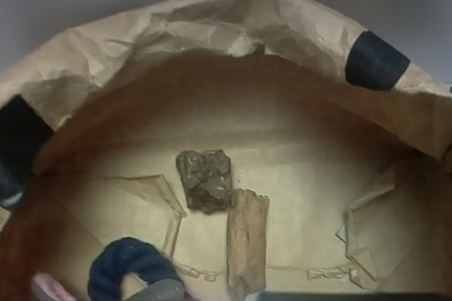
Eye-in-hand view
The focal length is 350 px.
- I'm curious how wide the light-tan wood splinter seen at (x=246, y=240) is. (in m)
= 0.023
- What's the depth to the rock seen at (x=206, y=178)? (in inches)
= 8.1
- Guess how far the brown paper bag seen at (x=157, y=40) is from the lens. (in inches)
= 5.1
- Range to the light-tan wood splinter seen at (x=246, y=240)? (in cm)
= 20.3
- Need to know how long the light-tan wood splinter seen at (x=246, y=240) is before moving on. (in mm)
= 64
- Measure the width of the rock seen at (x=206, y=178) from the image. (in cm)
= 3.0
